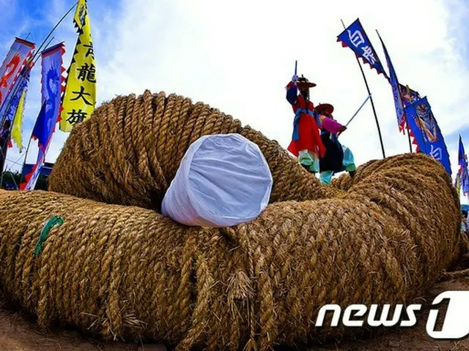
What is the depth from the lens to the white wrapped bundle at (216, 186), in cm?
122.8
